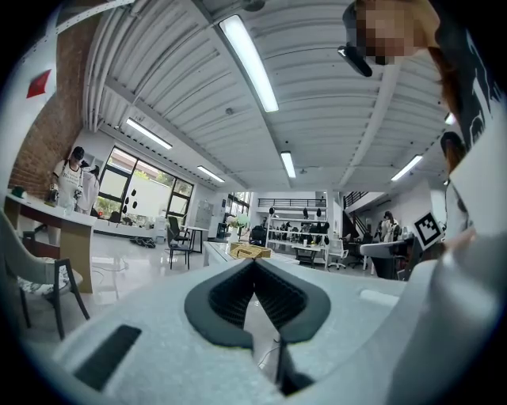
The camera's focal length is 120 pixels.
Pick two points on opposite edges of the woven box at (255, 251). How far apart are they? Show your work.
Real span ≈ 27.1 cm
Opposite edges: (230, 251), (270, 251)
Span in the image = 270 - 230 = 40 px
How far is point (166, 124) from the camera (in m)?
2.03
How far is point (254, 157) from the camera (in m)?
3.25
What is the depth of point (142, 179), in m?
3.25
